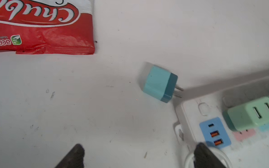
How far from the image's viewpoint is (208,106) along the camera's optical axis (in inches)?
8.69

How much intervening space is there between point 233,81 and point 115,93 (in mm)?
213

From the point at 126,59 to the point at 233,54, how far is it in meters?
0.215

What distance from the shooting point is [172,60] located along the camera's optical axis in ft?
0.913

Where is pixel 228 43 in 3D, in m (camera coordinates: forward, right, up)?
(0.307, 0.198, 0.081)

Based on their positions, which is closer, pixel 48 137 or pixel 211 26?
pixel 48 137

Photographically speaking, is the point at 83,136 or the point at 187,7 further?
the point at 187,7

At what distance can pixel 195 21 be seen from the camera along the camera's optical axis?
0.320 meters

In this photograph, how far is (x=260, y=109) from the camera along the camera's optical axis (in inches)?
7.06

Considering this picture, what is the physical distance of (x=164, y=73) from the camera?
238 mm

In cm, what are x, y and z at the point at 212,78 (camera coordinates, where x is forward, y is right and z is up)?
(27.4, 14.2, 1.1)

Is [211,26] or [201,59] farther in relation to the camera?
[211,26]

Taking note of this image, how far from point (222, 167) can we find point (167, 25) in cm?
27.9

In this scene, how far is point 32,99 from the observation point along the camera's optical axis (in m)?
0.233

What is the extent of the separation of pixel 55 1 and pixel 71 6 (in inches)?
1.04

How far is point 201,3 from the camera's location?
0.341 metres

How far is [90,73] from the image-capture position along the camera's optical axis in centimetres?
25.6
